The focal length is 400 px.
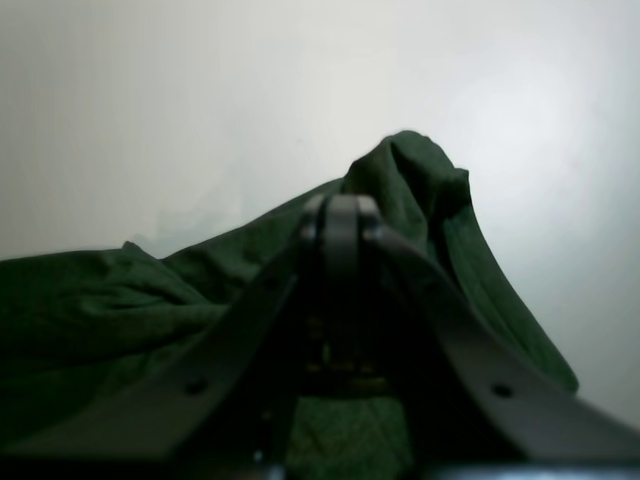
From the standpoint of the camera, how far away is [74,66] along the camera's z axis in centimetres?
33.9

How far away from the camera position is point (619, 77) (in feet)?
0.961

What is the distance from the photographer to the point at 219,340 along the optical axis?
69 mm

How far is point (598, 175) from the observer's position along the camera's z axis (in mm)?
265

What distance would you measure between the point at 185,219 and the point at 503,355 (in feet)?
0.823

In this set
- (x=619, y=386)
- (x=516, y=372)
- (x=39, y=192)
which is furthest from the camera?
(x=39, y=192)

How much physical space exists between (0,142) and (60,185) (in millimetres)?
68

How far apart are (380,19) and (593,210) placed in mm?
224

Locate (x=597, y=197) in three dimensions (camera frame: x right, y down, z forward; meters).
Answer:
(0.188, -0.029, 0.259)

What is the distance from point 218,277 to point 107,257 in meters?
0.070

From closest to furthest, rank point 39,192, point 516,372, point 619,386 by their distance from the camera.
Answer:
point 516,372, point 619,386, point 39,192

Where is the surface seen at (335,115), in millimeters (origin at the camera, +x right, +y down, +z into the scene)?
(12, -93, 300)

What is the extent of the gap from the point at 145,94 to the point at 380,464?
0.304 metres

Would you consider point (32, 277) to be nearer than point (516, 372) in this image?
No

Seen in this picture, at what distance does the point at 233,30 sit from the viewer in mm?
340

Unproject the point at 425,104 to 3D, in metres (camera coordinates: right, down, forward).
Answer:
(0.079, -0.101, 0.297)

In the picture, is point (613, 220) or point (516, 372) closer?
point (516, 372)

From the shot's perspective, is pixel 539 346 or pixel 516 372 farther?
pixel 539 346

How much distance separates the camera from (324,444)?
0.211m

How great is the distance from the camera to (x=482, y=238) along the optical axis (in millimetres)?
250

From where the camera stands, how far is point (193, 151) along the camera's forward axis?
0.981ft

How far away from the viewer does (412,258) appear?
89 millimetres

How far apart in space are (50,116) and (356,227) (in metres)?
0.321
